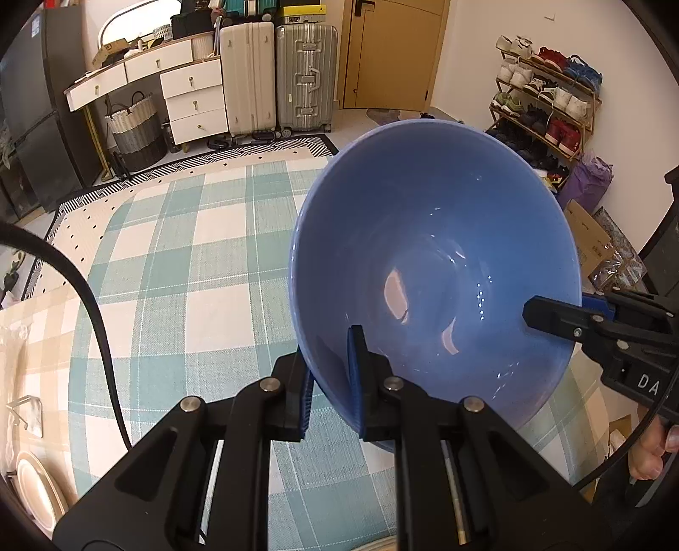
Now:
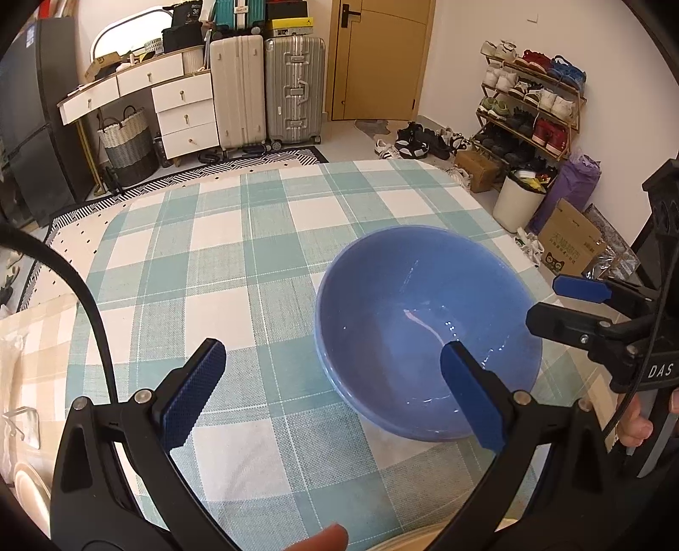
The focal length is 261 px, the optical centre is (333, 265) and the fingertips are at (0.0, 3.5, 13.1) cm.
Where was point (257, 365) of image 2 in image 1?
[255, 365]
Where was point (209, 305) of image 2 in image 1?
[210, 302]
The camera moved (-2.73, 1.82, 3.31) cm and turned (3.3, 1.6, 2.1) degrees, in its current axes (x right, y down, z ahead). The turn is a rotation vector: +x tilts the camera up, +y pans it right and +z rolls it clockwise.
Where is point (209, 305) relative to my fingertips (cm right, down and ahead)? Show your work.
Match in image 1: (210, 302)
Lens distortion: too large to triangulate
Depth ≈ 32.5 cm
Right of the camera ≈ -16.9 cm
Down from the camera ≈ 5.5 cm
Offset = (right, down, depth) - fingertips = (-16.9, 5.5, 32.5) - (0.0, 3.5, 13.1) = (-16.9, 2.0, 19.4) cm
Would closing now pinch that exact spot? no
